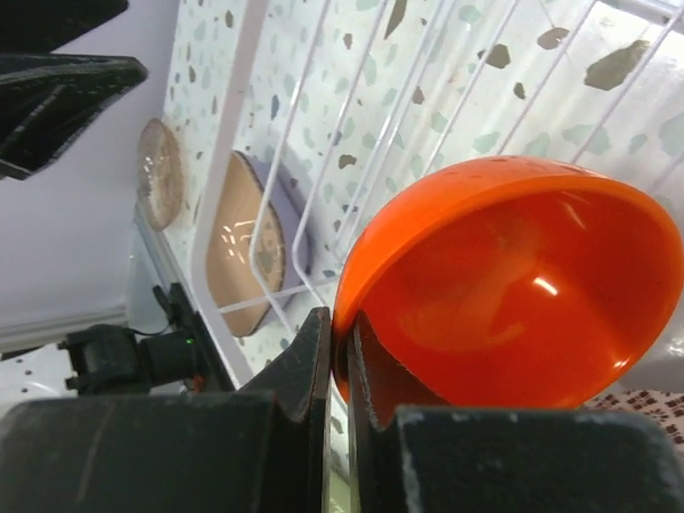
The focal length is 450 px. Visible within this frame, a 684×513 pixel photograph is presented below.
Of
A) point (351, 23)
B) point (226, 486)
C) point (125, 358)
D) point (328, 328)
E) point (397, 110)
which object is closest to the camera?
point (226, 486)

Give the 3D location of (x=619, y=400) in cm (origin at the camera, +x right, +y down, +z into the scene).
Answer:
(11.8, 6.1, 18.7)

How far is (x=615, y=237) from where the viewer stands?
141 millimetres

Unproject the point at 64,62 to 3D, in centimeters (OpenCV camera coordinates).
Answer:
(-12.4, -8.7, 19.9)

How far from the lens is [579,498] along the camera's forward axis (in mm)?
29

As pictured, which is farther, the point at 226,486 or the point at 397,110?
the point at 397,110

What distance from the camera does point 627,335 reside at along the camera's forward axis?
0.498 feet

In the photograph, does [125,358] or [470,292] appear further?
[125,358]

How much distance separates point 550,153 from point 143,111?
0.575 metres

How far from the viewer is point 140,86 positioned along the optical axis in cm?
59.1

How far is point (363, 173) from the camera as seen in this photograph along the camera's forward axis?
0.310 meters

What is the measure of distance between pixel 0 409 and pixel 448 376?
0.456 metres

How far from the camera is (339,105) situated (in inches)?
12.65

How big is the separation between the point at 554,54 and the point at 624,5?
30 millimetres

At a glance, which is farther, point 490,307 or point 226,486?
point 490,307

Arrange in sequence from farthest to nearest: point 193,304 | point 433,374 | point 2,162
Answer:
1. point 193,304
2. point 2,162
3. point 433,374

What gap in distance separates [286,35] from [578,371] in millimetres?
325

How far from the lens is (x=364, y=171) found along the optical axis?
1.013 feet

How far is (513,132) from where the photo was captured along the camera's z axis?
0.221 meters

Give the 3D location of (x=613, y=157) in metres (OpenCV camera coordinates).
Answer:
(0.114, -0.041, 0.187)

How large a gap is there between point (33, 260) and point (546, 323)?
77.7cm

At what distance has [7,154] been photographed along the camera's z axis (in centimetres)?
21.6

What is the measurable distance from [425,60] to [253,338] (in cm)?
32.1
